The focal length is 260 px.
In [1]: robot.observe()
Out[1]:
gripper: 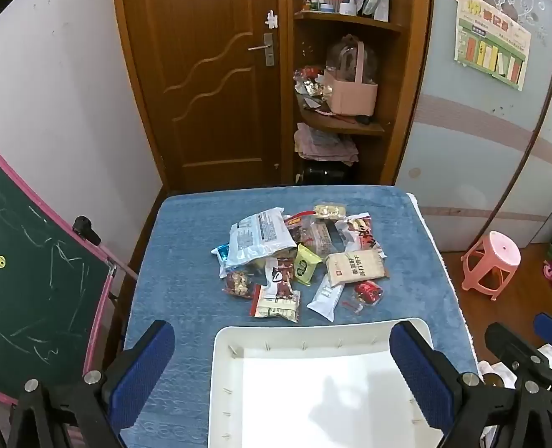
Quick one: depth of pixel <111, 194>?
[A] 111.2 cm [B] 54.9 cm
[A]
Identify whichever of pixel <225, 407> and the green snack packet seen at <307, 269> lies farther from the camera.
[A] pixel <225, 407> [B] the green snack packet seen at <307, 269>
[B]
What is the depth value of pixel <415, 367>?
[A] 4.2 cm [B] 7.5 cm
[B]
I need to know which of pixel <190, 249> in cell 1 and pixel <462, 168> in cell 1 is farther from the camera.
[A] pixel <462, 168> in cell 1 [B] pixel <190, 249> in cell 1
[A]
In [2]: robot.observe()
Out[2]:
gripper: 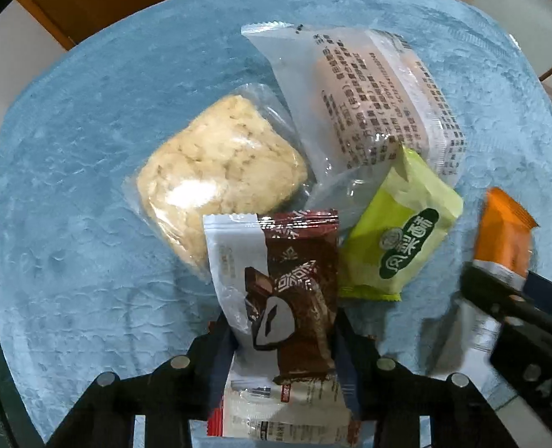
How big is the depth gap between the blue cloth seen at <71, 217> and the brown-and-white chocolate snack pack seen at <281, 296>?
2.1 cm
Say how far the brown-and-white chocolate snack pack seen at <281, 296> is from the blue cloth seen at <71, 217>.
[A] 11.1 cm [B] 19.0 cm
[A]
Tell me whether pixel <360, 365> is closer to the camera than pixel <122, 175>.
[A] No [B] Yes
[B]
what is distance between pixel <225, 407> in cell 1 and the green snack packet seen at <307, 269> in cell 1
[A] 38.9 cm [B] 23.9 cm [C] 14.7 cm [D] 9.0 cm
[B]
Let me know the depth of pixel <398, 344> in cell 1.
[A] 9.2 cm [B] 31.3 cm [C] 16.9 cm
[A]
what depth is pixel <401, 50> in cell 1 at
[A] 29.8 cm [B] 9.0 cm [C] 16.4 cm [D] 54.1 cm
[D]
